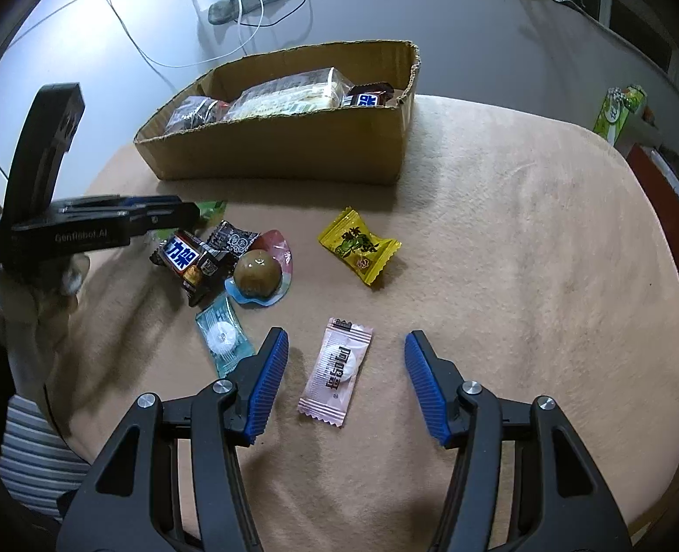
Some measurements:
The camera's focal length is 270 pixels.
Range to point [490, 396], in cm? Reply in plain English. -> Point [490, 396] has a depth from the camera of 6.9 centimetres.
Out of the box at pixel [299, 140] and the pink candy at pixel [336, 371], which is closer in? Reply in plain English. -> Between the pink candy at pixel [336, 371] and the box at pixel [299, 140], the nearer to the camera turns out to be the pink candy.
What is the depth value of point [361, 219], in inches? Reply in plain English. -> The estimated depth of point [361, 219] from the camera is 6.1 inches.
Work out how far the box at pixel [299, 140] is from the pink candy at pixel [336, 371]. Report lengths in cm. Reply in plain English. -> Taking depth into account, the box at pixel [299, 140] and the pink candy at pixel [336, 371] are 13.3 centimetres apart.
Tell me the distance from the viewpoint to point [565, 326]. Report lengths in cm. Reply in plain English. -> The z-distance from the camera to point [565, 326] is 11.0 centimetres.
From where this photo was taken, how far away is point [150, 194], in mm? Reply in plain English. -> Seen from the camera, point [150, 194] lies at a depth of 228 millimetres.
